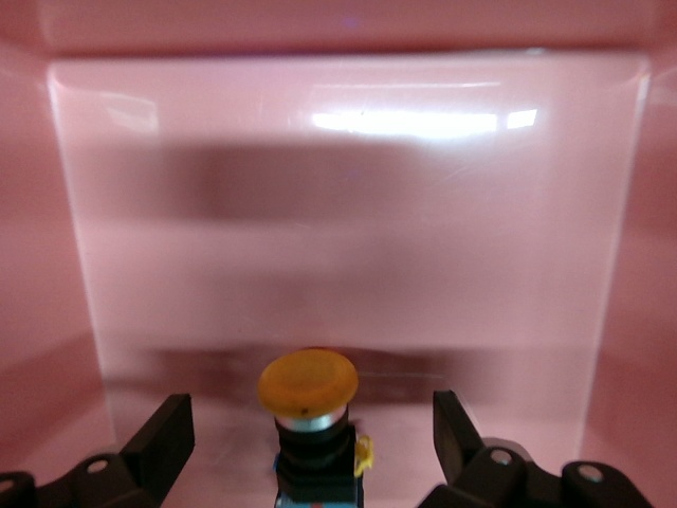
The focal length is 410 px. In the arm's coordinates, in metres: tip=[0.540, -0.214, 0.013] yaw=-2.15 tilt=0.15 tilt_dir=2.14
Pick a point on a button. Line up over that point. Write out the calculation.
Button: at (308, 386)
Spot straight below the gripper: (314, 404)
Error right in the image ≈ -0.001 m
Error up in the image ≈ 0.011 m
Image right, in the arm's axes = (cos(yaw), sin(yaw)) = (cos(-2.15), sin(-2.15)) = (-0.547, -0.837)
Image up, in the arm's axes = (-sin(yaw), cos(yaw)) = (0.837, -0.547)
Move = error right · image right + error up · image up = -0.001 · (-0.547, -0.837) + 0.011 · (0.837, -0.547) = (0.010, -0.005) m
Target = tip + move = (0.540, -0.214) + (0.010, -0.005) = (0.550, -0.219) m
Length of the move = √(0.010² + (-0.005)²) = 0.011 m
Lined up before moving (within 0.02 m)? 0.011 < 0.02, so yes
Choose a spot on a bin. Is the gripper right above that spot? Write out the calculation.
Bin: at (349, 212)
Spot straight below the gripper: (314, 404)
Error right in the image ≈ 0.014 m
Error up in the image ≈ 0.075 m
Image right, in the arm's axes = (cos(yaw), sin(yaw)) = (cos(-2.15), sin(-2.15)) = (-0.547, -0.837)
Image up, in the arm's axes = (-sin(yaw), cos(yaw)) = (0.837, -0.547)
Move = error right · image right + error up · image up = 0.014 · (-0.547, -0.837) + 0.075 · (0.837, -0.547) = (0.055, -0.053) m
Target = tip + move = (0.540, -0.214) + (0.055, -0.053) = (0.595, -0.267) m
Length of the move = √(0.055² + (-0.053)²) = 0.076 m
Lined up (within 0.02 m)? 0.076 ≥ 0.02, so no
